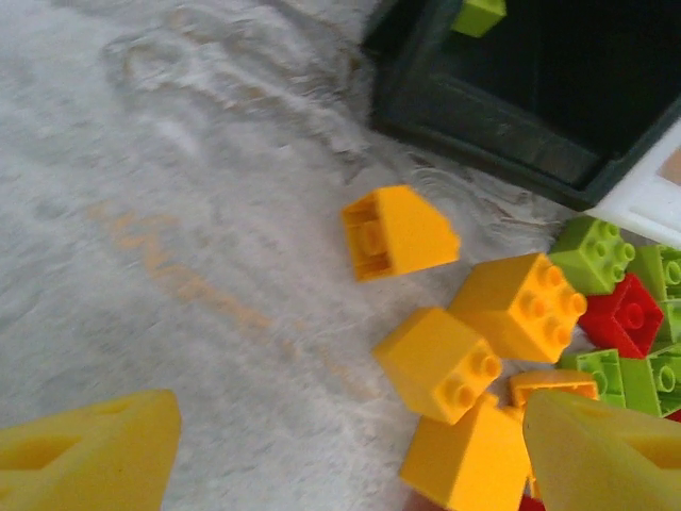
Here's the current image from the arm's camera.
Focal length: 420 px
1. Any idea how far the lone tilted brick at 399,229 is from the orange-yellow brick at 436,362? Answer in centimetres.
A string stretched from the lone tilted brick at 399,229 to the orange-yellow brick at 436,362 would measure 5.2cm.
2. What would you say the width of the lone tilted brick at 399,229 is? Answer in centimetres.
From the image, the width of the lone tilted brick at 399,229 is estimated at 4.2cm.
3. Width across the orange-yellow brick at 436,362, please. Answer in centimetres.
The real-world width of the orange-yellow brick at 436,362 is close to 4.0cm.
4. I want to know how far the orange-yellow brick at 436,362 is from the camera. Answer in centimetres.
Along the camera's viewing axis, the orange-yellow brick at 436,362 is 15.5cm out.
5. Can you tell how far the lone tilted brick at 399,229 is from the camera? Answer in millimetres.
Measured from the camera, the lone tilted brick at 399,229 is 148mm away.
